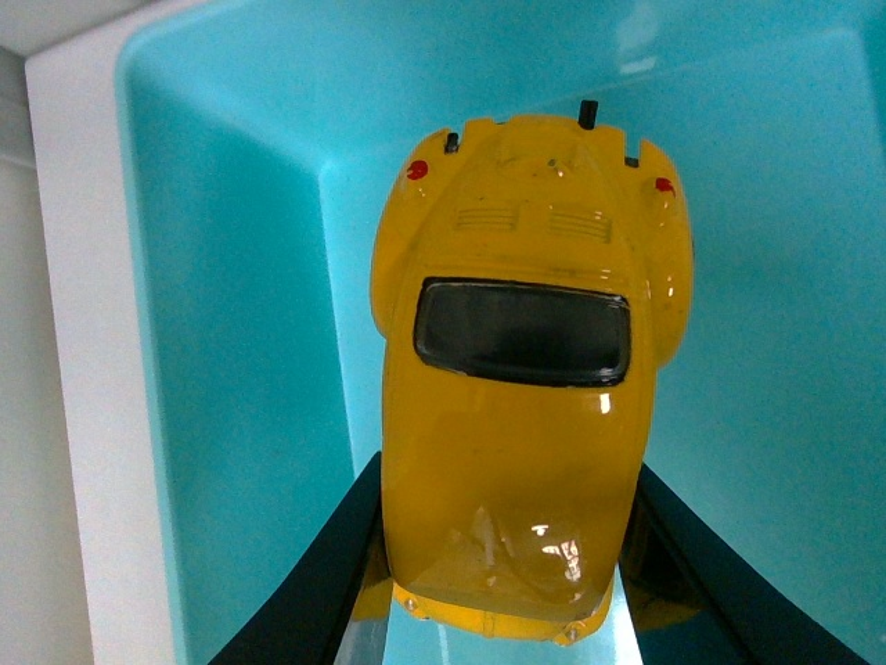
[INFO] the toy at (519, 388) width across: 1.4 in.
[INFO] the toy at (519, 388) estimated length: 3.0 in.
